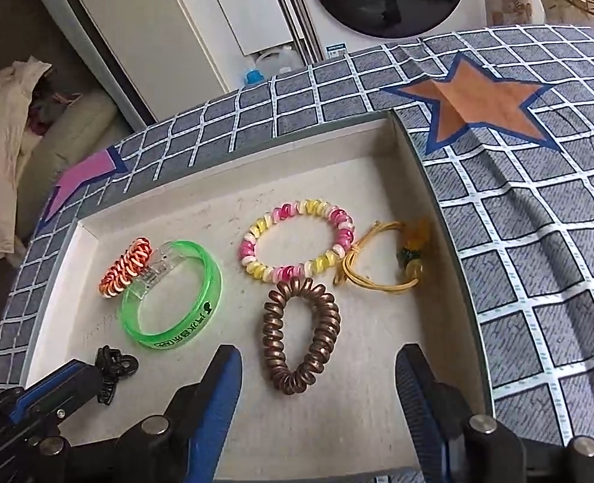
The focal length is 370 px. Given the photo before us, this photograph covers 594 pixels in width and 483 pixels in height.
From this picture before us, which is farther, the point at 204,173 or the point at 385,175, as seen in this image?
the point at 204,173

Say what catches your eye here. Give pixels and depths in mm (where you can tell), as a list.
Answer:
- brown coil hair tie (301, 336)
- clip (116, 370): 204 mm

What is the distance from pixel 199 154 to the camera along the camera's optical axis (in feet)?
1.13

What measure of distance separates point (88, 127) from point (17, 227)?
14.11 inches

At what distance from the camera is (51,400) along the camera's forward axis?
14.5 centimetres

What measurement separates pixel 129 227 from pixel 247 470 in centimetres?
23.1

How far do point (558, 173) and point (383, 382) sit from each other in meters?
0.18

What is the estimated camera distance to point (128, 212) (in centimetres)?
29.4

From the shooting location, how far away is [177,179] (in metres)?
0.27

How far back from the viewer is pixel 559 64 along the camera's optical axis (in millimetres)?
265

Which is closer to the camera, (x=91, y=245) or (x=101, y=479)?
(x=101, y=479)

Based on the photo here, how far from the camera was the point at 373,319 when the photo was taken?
182 mm

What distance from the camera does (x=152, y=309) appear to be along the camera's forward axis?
237 millimetres

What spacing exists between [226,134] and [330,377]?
0.27m

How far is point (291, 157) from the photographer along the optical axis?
0.856 ft

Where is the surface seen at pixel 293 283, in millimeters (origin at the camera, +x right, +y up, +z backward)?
(-2, -22, -194)

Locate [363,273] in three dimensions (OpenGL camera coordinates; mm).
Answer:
(37, -18, -202)

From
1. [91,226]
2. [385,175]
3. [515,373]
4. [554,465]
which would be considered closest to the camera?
[554,465]
